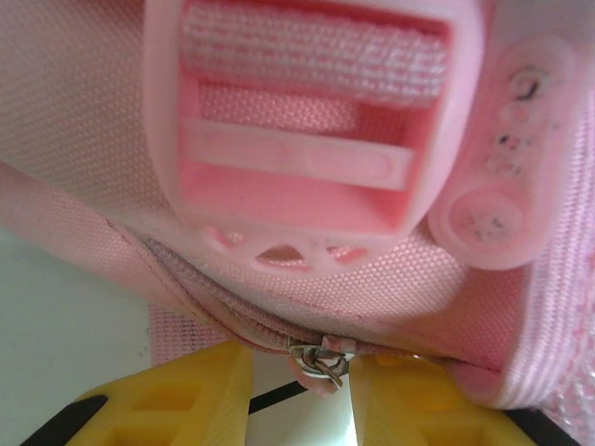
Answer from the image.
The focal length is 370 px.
Estimate depth: pixel (17, 283). Measure in mm. roughly 99mm
What distance is pixel (194, 283) from the camera at? Measure in mm. roughly 85mm
Which lies at a shorter distance from the camera: pixel (356, 398) or pixel (389, 267)? pixel (389, 267)
If I'm looking through this camera, how far away is pixel (394, 325)? Measure in mm. roughly 71mm
Guess how far pixel (173, 372) is from the lens. Measure in mm. roughly 73mm
How far off is pixel (248, 432) from whoever took this picture? Measure in mm. roughly 105mm
